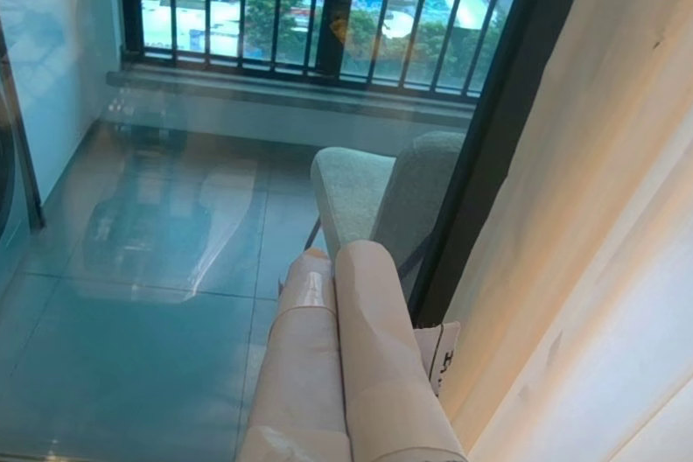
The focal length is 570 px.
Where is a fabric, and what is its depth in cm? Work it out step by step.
Position in the image: (349, 171)
Endpoints: (315, 193), (377, 213)
Apparent size = √((377 − 315)² + (213 − 193)²) = 65 px
Physical size ≈ 8.6 cm
Distance = focal length × physical size ÷ apparent size = 570 × 8.6 ÷ 65 = 75.4 cm
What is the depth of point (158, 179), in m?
0.724
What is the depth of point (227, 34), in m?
0.601
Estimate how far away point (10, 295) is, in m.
0.864
